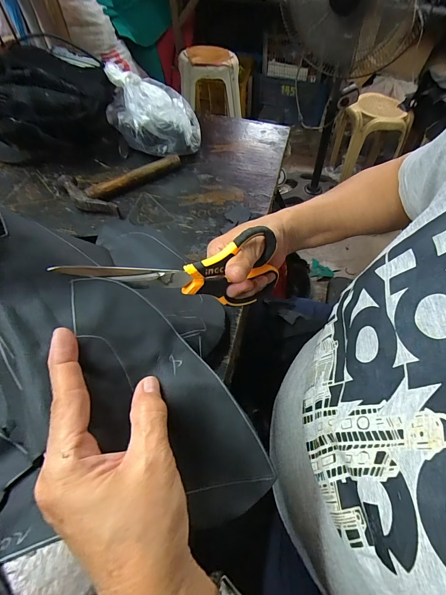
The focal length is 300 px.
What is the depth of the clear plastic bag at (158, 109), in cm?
56.7
